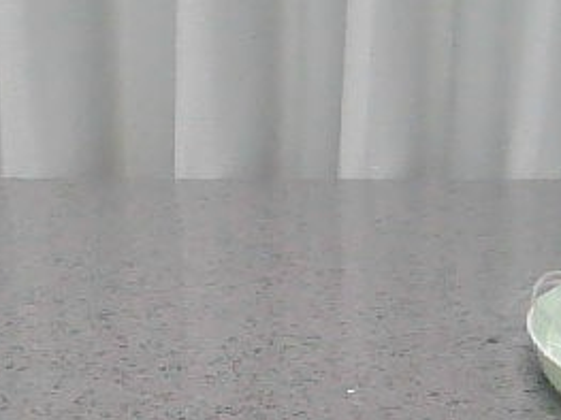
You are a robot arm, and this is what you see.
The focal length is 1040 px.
**Question:** What's the difference between how far the spot at <308, 84> is and how far the spot at <43, 397> is from the camera, in cm?
**Answer:** 38.9 centimetres.

**Question:** I need to know which is nearer the camera, the spot at <459, 86> or the spot at <13, 412>.
**Answer:** The spot at <13, 412>.

**Question:** What's the range from the camera to the spot at <399, 380>, in cm?
**Answer:** 42.8 centimetres.

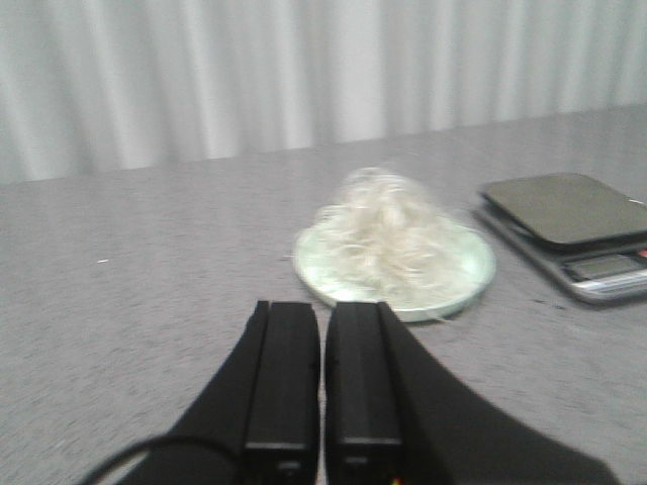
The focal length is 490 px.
**Question:** I need to know which is nearer the camera, the spot at <200, 445> or the spot at <555, 78>.
**Answer:** The spot at <200, 445>.

**Question:** What's the range from the camera to the spot at <158, 375>, in cm?
**Answer:** 37.5 centimetres.

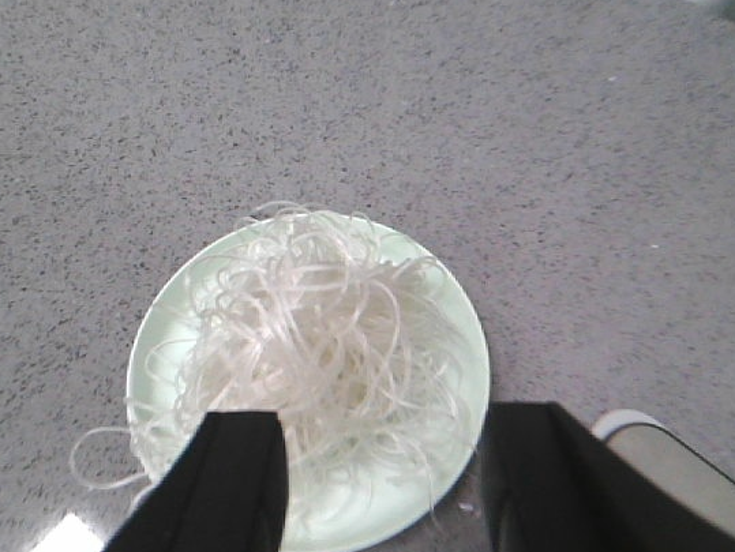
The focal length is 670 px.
**Question:** I need to know which is nearer the camera, the spot at <452, 93> or the spot at <435, 337>.
**Answer:** The spot at <435, 337>.

**Question:** What's the range from the camera to the spot at <483, 382>, in cm?
**Answer:** 34.2 centimetres.

